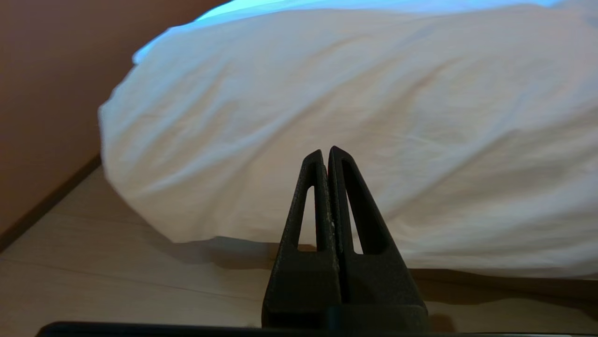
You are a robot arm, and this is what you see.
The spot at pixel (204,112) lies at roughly 516mm from the camera.
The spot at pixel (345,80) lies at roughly 464mm from the camera.
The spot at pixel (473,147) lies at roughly 418mm from the camera.
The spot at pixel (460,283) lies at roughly 774mm from the camera.
